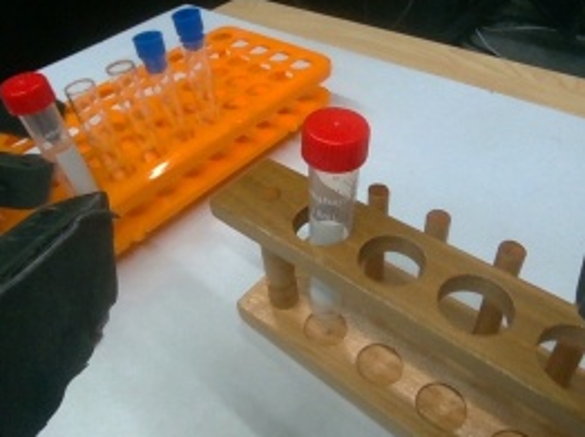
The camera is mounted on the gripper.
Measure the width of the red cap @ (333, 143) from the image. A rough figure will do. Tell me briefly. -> I'd put it at 0.02 meters.
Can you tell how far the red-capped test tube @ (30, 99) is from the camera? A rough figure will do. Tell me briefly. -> The depth is 0.21 meters.
